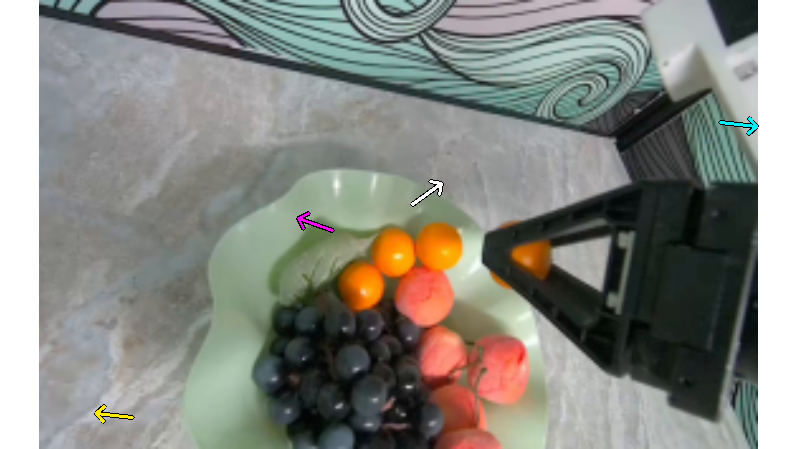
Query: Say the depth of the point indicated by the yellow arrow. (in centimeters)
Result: Around 20.3 cm
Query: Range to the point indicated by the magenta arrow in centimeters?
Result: Around 24.3 cm
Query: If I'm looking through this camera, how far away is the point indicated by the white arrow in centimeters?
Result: Around 40.1 cm
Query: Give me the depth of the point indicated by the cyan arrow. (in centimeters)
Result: Around 13.2 cm
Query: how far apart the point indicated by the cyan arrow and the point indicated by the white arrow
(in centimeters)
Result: Around 27.9 cm
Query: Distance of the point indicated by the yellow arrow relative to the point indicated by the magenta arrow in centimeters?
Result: Around 14.0 cm
